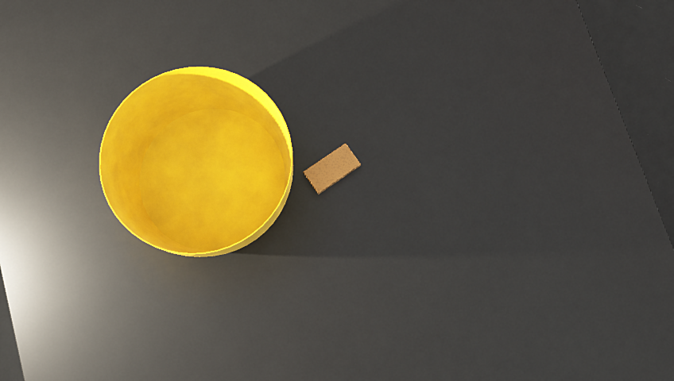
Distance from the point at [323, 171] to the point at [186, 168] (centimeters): 21.1
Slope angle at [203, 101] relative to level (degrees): 76
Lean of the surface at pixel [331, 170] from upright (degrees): 90
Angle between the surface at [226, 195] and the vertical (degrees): 90
